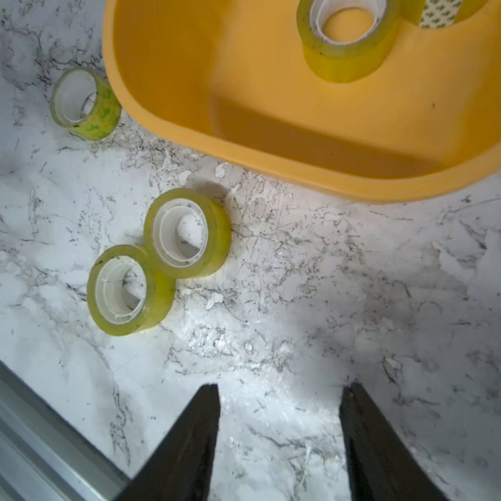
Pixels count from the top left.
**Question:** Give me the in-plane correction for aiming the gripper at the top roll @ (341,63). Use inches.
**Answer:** 1.1 inches to the right, 4.0 inches up.

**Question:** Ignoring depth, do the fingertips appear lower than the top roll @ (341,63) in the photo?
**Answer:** Yes.

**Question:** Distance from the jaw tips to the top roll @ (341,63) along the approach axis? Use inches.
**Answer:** 4.0 inches.

